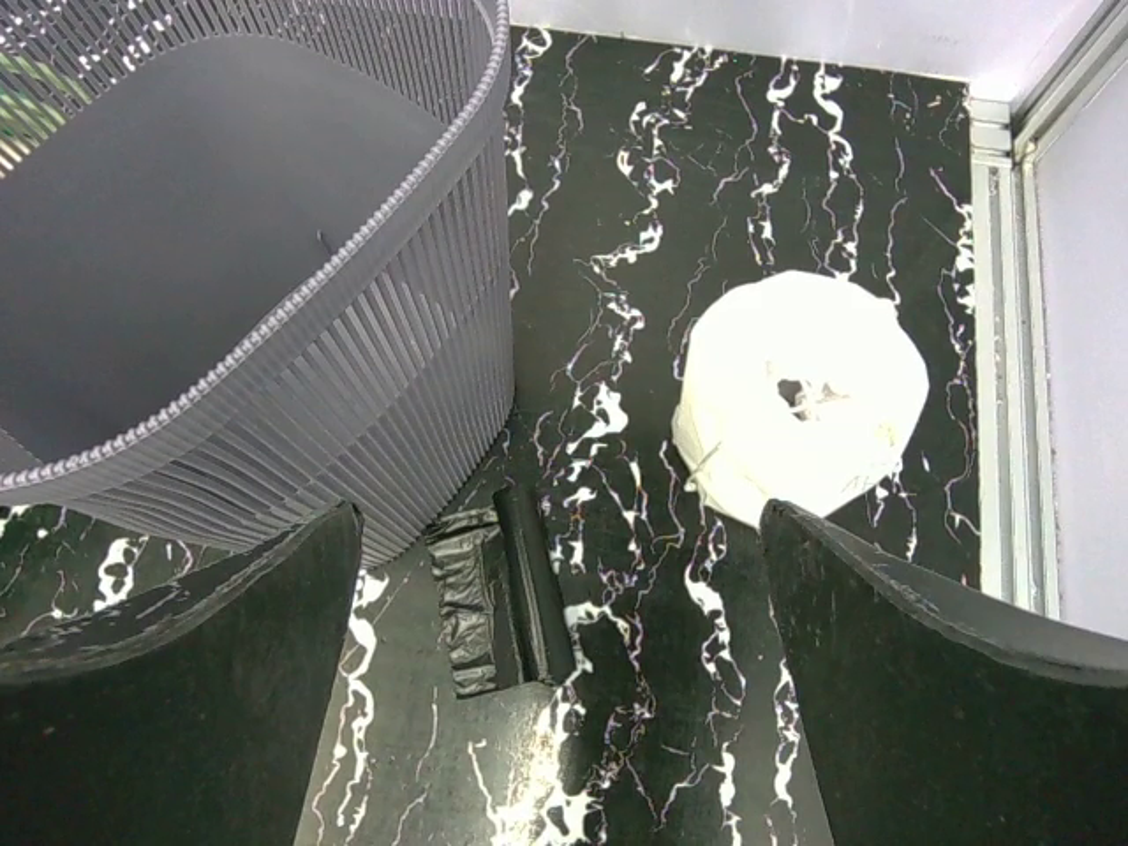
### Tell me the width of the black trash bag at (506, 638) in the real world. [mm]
80 millimeters

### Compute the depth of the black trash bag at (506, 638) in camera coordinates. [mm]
439 millimeters

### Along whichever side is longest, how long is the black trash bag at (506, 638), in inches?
4.5 inches

